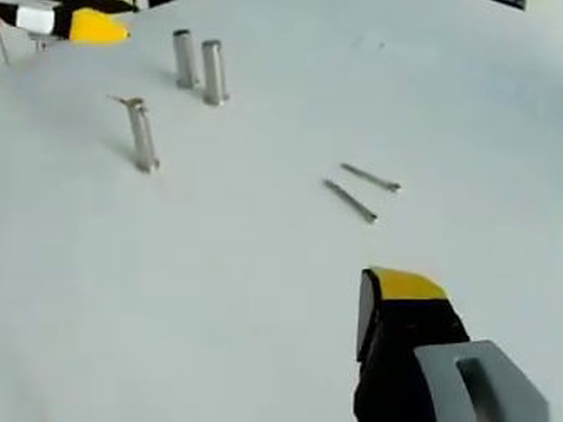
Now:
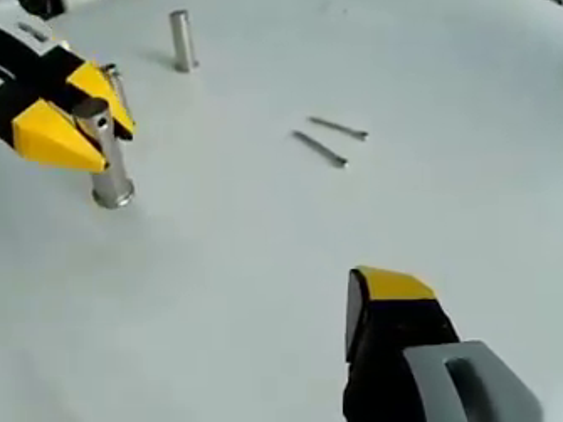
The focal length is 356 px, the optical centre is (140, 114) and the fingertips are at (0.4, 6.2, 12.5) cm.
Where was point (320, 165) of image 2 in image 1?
[350, 218]
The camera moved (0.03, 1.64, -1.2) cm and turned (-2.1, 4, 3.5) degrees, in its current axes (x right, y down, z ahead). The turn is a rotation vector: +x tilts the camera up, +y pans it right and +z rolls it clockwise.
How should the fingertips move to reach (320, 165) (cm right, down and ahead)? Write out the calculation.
Match in image 1: (350, 218)
Lens distortion: too large to triangulate
Depth by eye: about 22.8 cm
Right of the camera: about 12.8 cm
Down from the camera: about 3.6 cm
From the fingertips = (right, down, depth) - fingertips = (12.8, 3.6, 22.8) - (0.4, 6.2, 12.5) = (12.4, -2.6, 10.3) cm
Between the fingers? no
